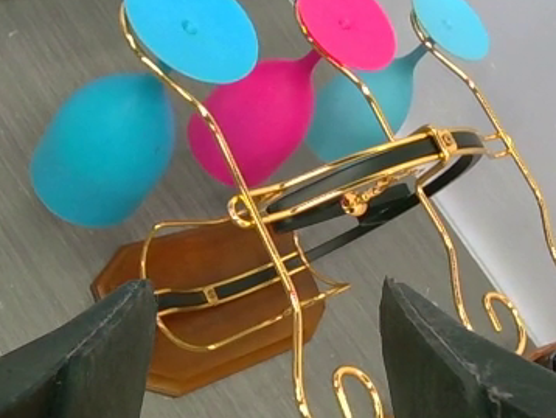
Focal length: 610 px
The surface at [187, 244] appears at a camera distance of 566mm.
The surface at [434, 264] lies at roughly 725mm from the camera.
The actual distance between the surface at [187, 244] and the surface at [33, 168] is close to 192mm.
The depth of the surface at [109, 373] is 110mm.
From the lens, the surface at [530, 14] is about 639mm away.
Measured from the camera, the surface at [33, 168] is 400mm away.
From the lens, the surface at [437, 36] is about 456mm away.
